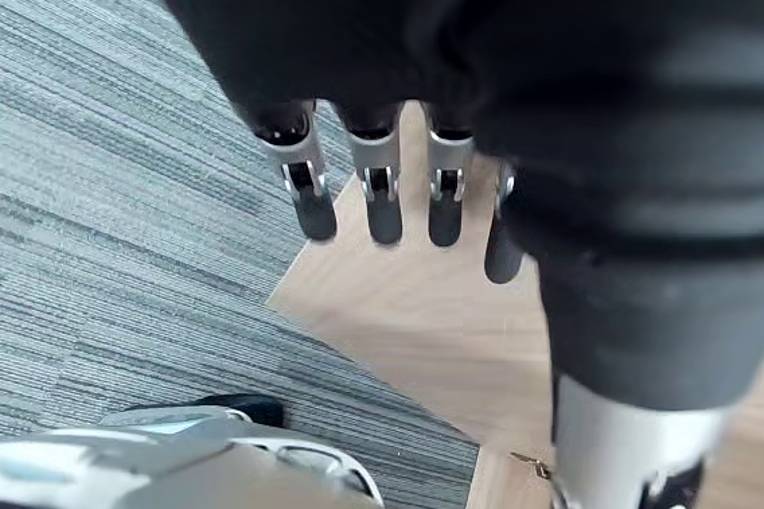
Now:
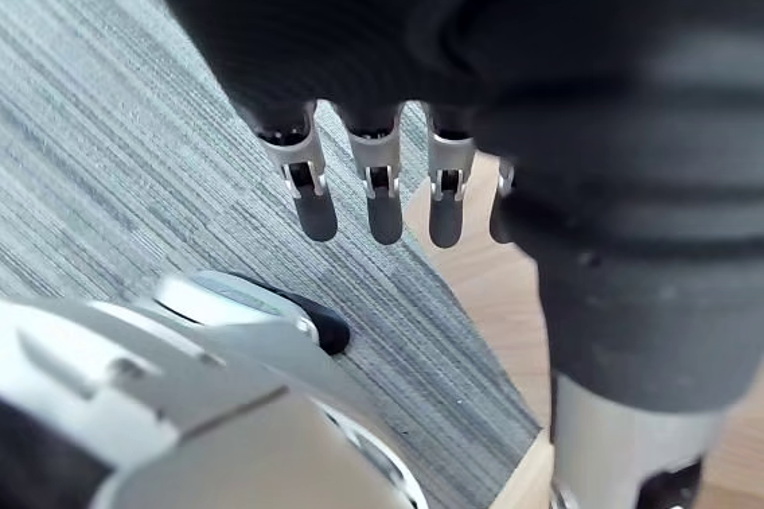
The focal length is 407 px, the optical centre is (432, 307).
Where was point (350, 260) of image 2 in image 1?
[227, 375]
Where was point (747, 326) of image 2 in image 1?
on the gripper
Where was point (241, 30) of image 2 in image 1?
on the gripper
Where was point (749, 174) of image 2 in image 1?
on the gripper
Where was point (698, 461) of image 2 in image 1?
on the gripper
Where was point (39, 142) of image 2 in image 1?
out of view
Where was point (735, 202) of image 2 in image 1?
on the gripper
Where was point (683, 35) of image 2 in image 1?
on the gripper
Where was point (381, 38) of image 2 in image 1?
on the gripper
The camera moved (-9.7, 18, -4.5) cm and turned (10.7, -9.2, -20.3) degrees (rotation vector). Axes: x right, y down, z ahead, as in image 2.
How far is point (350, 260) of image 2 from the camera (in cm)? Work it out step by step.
In image 1: (227, 375)
Lens distortion: small
Corrected for the turn = (227, 375) rotated by (-10.7, 9.2, 20.3) degrees = (274, 384)
Disparity in y = 384 − 260 = 124 px
Pixels from centre = 384 − 307 = 77 px
Depth = (focal length × move down − pixels from centre × move ahead) / disparity = (407 × 18 − 77 × (-4.5)) / 124 = (7326 − (-346.5)) / 124 = 7672.5 / 124 = 61.9 cm
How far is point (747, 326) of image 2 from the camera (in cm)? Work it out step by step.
In image 1: it moves with the camera, so can't triangulate
Depth ≈ 4.6 cm
